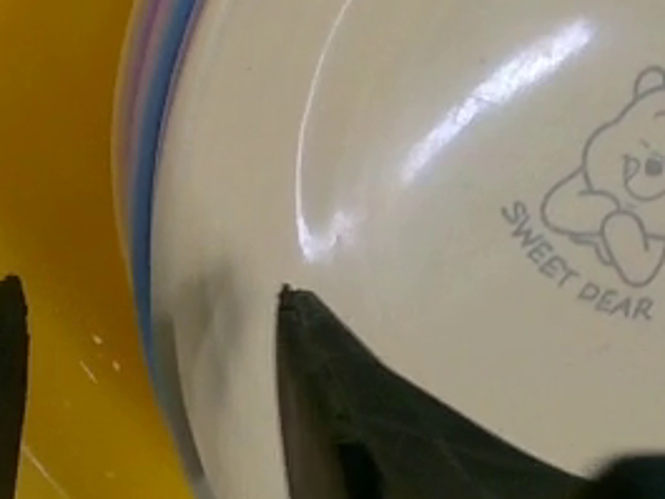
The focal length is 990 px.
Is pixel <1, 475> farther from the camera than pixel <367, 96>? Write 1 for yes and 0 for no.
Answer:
0
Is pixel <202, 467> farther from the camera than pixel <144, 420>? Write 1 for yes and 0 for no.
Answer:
0
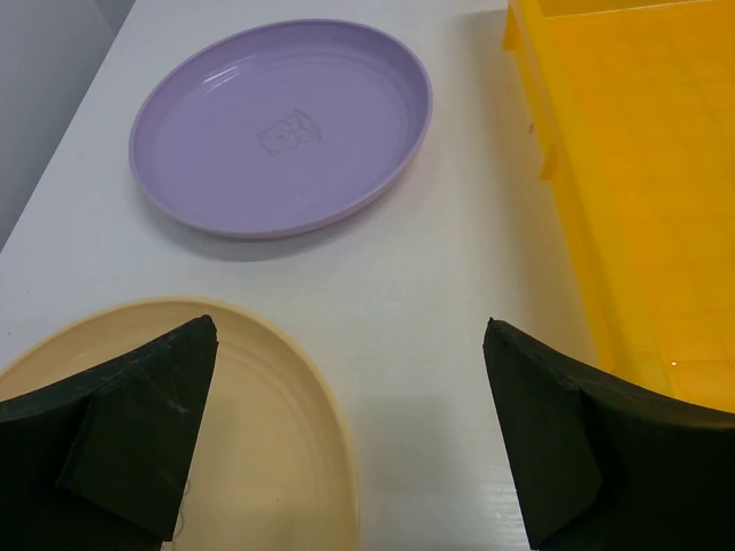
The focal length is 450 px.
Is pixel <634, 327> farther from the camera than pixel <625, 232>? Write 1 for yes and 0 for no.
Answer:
0
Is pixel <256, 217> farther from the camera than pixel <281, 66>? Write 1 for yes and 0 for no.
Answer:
0
